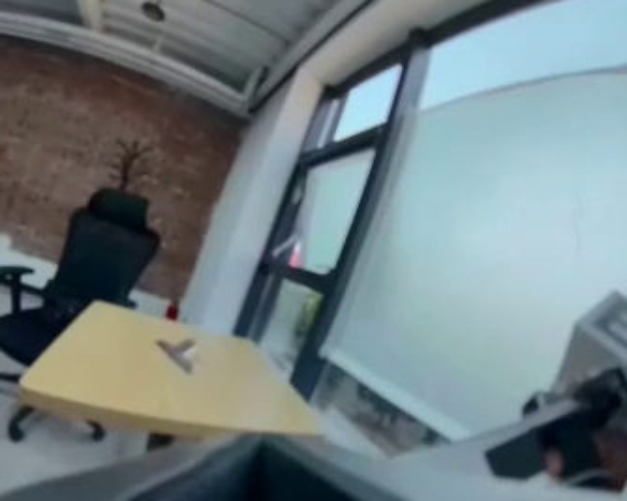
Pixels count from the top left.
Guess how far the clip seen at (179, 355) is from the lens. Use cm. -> 62.3cm.
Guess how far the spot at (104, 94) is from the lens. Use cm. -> 231.4cm.
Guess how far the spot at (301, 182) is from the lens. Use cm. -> 217.8cm.
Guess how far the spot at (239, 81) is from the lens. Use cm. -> 296.1cm.
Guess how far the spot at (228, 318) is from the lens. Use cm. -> 200.7cm.
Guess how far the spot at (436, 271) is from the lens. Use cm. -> 108.8cm.
